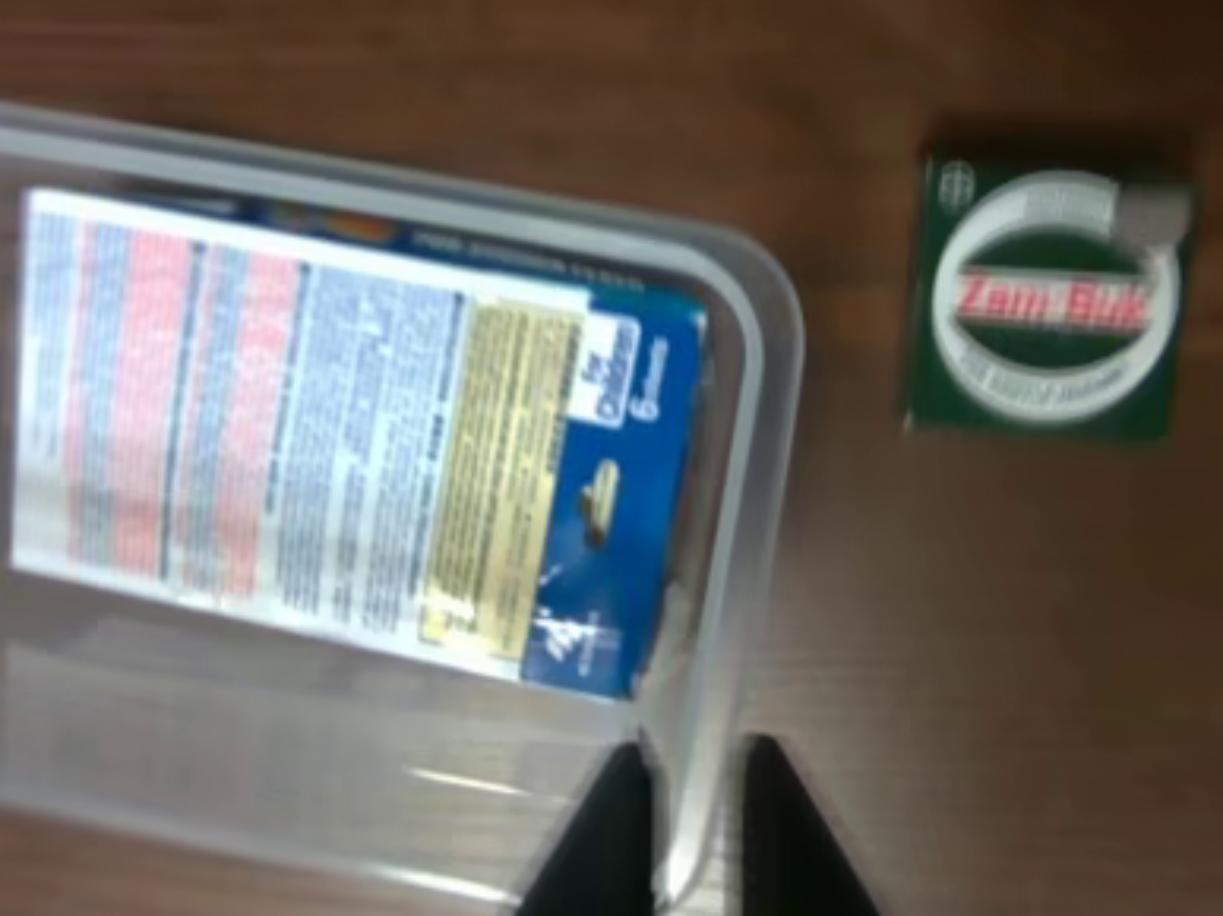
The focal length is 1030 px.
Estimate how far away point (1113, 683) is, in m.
0.28
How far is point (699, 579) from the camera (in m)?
0.28
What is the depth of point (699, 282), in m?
0.27
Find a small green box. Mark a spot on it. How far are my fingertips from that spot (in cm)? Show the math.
Where the fingertips would meet: at (693, 820), depth ~ 9.5 cm
Small green box: at (1053, 244), depth ~ 23.8 cm
Forward = object depth - fingertip depth = 23.8 - 9.5 = 14.3 cm
Right of the fingertips ~ 8.4 cm
Down from the fingertips ~ -8.1 cm
Distance = sqrt(forward**2 + right**2 + down**2) = sqrt(14.3**2 + 8.4**2 + (-8.1)**2) = 18.5 cm
